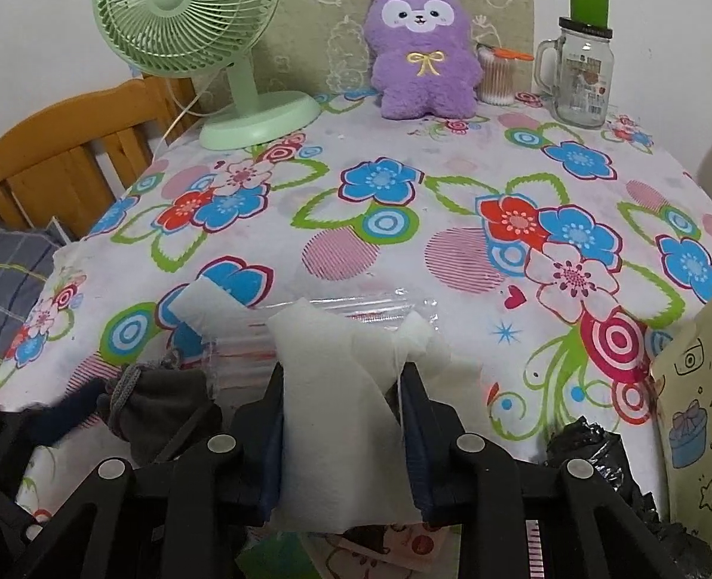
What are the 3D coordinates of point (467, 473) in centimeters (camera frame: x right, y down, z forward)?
(2.4, 3.9, 6.9)

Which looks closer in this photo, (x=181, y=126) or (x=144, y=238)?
(x=144, y=238)

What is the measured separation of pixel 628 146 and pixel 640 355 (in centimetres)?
33.3

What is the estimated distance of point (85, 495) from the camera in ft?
0.168

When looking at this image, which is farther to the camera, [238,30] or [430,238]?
[238,30]

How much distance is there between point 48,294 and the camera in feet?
0.875

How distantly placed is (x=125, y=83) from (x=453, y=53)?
550 mm

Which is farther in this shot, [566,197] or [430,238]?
[566,197]

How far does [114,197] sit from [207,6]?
2.027ft

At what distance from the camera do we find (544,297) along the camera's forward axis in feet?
0.687

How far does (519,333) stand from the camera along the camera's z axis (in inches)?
7.66

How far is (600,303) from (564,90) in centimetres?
32.7

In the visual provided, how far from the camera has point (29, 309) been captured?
550 mm

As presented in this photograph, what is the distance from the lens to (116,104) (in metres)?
0.509

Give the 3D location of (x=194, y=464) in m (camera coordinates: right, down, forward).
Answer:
(-0.034, 0.038, 0.067)

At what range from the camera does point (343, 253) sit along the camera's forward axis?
257 millimetres

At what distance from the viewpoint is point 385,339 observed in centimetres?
11.0
